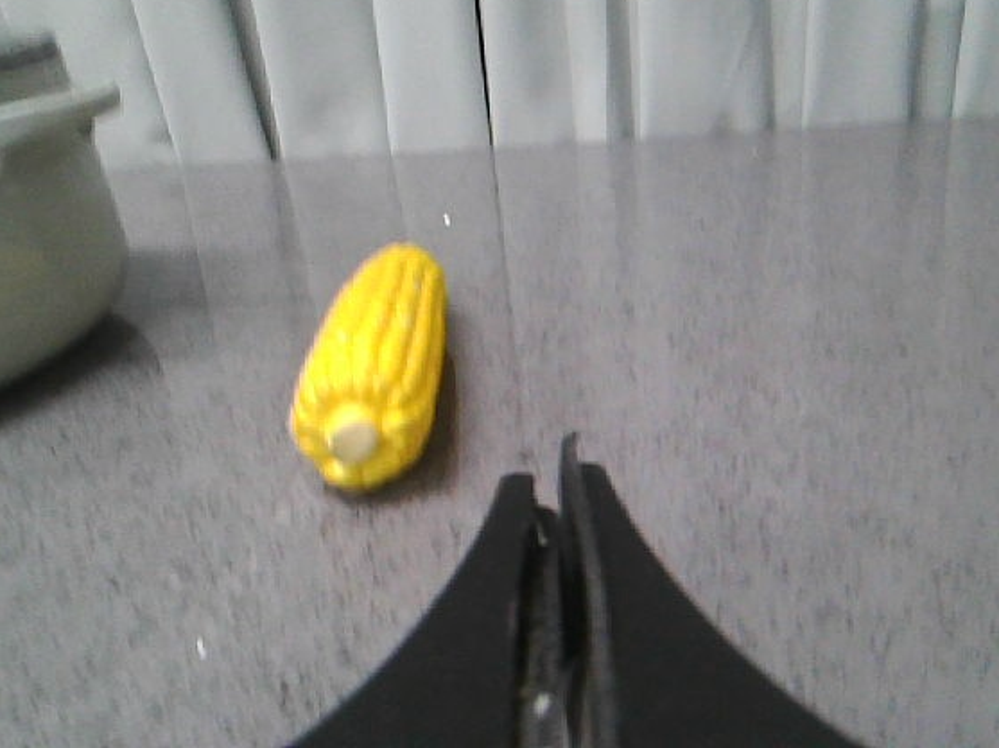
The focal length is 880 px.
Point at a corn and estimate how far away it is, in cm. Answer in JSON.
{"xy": [361, 415], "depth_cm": 28.7}
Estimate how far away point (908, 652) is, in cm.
22.6
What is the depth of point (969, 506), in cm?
27.6
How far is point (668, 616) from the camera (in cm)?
7.9
